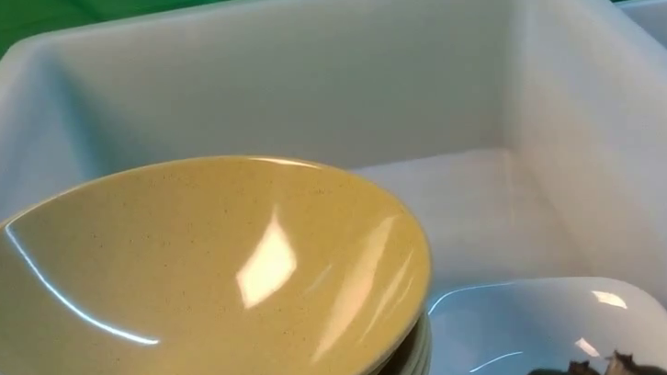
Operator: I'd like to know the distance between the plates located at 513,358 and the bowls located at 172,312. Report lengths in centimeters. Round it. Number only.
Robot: 18
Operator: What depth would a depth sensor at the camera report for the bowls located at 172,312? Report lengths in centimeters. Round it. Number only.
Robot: 44
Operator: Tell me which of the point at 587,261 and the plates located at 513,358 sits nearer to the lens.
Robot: plates located at 513,358
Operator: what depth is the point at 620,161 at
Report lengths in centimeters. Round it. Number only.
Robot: 48
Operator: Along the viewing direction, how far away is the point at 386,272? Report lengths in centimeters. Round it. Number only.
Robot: 39
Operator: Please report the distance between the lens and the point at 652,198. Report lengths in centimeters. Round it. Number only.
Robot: 45
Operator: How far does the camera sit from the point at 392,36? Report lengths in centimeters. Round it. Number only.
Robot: 64
